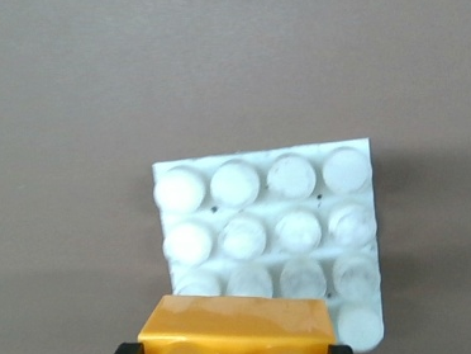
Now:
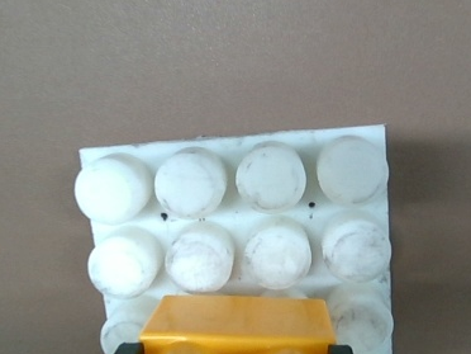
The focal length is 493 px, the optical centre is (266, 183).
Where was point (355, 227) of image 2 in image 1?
[350, 210]
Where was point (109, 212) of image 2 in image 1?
[180, 206]
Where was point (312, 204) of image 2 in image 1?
[320, 196]
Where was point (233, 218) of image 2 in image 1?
[264, 209]
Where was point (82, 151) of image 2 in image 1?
[155, 165]
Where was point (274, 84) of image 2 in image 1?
[289, 112]
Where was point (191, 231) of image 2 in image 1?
[237, 218]
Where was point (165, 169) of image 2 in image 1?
[218, 175]
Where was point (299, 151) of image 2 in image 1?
[310, 159]
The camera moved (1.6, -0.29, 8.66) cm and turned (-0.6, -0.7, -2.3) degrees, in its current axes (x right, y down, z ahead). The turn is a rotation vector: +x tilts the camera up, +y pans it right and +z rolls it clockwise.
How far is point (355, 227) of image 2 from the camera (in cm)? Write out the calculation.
In image 1: (350, 210)
Lens distortion: small
With the camera's turn undone = (350, 210) rotated by (0.6, 0.7, 2.3) degrees = (355, 208)
Shift in y = 208 - 227 = -19 px
Pixels from centre = 208 - 183 = 25 px
Depth = (focal length * move down - pixels from centre * move ahead) / shift = (493 * (-0.29) - 25 * 8.66) / (-19) = (-142.97 - 216.5) / (-19) = -359.47 / (-19) = 18.9 cm
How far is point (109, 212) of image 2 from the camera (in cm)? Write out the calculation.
In image 1: (180, 206)
Lens distortion: small
With the camera's turn undone = (180, 206) rotated by (0.6, 0.7, 2.3) degrees = (185, 197)
Shift in x = 185 - 109 = 76 px
Pixels from centre = 185 - 266 = -81 px
Depth = (focal length * move right - pixels from centre * move ahead) / shift = (493 * 1.6 - (-81) * 8.66) / 76 = (788.8 - (-701.46)) / 76 = 1490.26 / 76 = 19.6 cm
